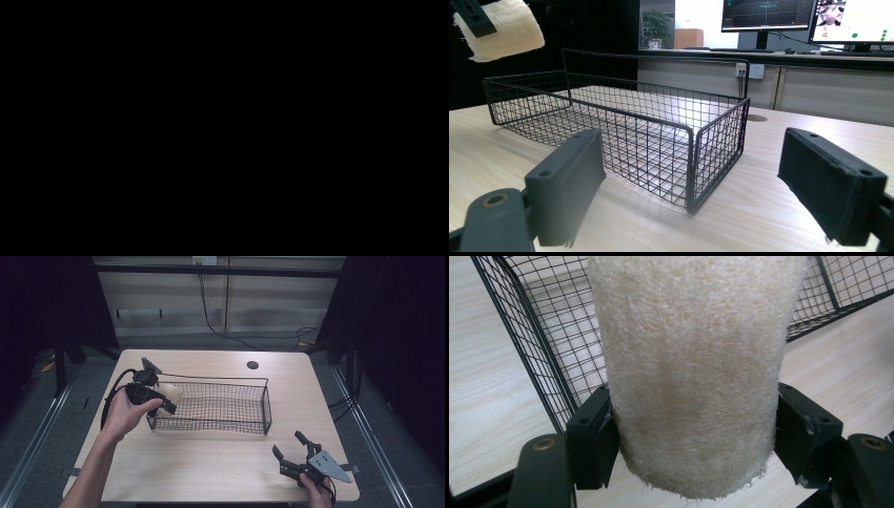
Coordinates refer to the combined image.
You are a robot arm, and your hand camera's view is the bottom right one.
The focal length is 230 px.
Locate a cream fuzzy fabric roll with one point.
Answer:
(693,370)

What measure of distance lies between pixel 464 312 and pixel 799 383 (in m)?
0.361

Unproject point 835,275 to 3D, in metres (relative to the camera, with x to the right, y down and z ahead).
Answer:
(0.232, -0.151, 0.320)

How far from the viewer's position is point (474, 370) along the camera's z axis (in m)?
0.193

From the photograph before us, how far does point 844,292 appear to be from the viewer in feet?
1.062

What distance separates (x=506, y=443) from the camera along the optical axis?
19.7cm

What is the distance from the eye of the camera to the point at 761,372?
0.053m

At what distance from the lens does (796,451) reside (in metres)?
0.070

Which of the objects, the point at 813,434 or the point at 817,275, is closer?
the point at 813,434

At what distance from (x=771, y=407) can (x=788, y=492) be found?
0.278 metres

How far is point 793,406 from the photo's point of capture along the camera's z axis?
73 millimetres

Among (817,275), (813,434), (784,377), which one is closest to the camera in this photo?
(813,434)

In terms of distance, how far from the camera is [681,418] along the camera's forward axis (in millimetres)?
55

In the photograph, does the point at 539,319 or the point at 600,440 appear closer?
the point at 600,440

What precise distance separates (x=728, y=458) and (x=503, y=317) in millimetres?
142

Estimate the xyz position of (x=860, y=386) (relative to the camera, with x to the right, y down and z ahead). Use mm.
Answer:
(270, 6, 323)

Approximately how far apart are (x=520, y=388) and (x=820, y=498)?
0.376 meters

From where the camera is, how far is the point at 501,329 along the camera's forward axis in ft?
0.654
